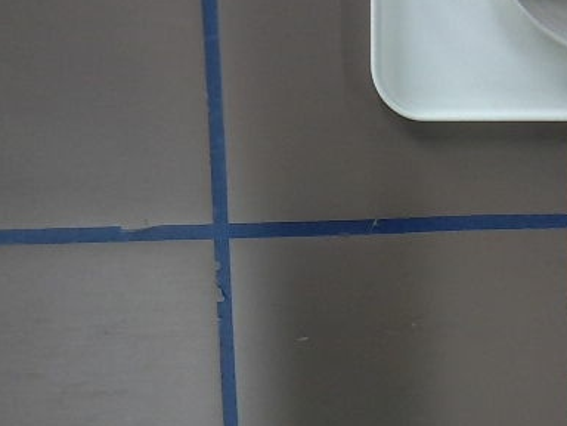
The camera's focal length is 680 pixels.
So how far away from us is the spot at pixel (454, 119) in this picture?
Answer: approximately 43.3 cm
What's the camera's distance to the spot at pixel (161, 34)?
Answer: approximately 44.1 cm
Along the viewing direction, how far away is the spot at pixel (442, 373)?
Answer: approximately 45.2 cm
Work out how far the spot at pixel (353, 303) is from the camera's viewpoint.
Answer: approximately 45.1 cm
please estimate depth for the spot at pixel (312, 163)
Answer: approximately 44.6 cm
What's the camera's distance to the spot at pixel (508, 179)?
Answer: approximately 44.7 cm
